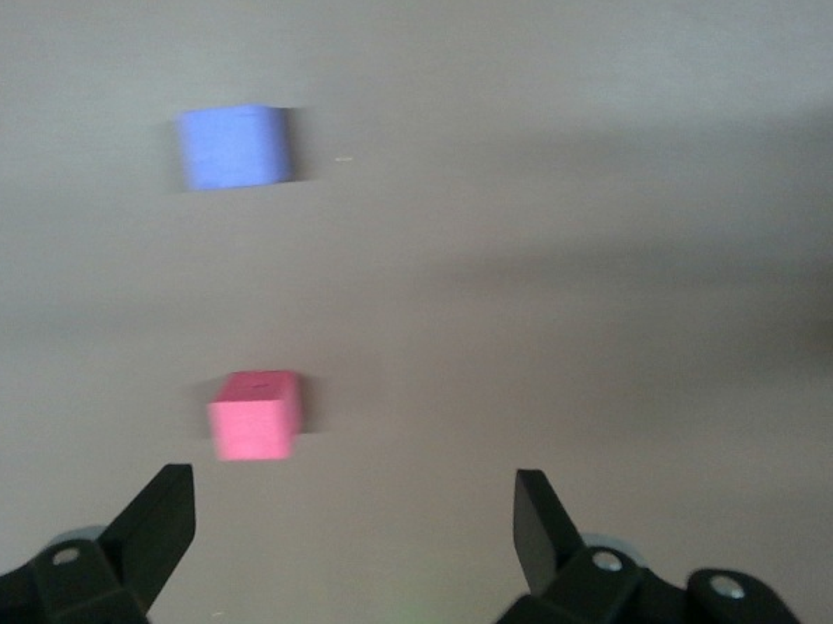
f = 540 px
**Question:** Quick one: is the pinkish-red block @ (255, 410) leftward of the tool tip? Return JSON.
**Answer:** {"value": true}

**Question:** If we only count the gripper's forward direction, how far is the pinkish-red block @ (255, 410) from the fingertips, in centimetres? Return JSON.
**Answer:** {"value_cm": 30}

